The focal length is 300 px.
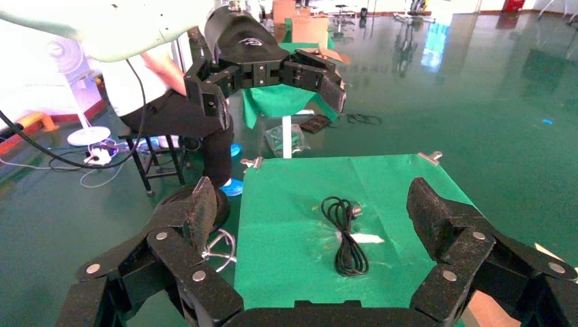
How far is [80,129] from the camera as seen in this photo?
272.9 centimetres

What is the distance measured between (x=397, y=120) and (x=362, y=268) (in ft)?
7.80

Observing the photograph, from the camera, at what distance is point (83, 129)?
262.2cm

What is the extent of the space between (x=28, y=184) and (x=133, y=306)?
272.7 cm

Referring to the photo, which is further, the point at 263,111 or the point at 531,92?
the point at 531,92

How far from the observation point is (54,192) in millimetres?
2038

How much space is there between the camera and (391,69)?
154.96 inches

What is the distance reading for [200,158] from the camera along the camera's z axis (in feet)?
7.74

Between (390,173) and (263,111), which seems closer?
(390,173)

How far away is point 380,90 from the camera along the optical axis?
10.925ft

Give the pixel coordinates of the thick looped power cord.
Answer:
[346, 235]

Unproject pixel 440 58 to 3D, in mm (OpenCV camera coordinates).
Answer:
(2139, -1542, 4217)

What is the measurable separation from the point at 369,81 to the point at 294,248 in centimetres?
331.7

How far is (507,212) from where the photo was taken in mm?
1740

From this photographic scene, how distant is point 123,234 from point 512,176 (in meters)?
2.52

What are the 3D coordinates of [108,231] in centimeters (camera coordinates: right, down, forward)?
(-106.8, 38.1, 172.3)

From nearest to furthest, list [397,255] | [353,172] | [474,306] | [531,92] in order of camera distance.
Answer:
[474,306] → [397,255] → [353,172] → [531,92]

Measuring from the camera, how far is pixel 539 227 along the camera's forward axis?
1.63 m
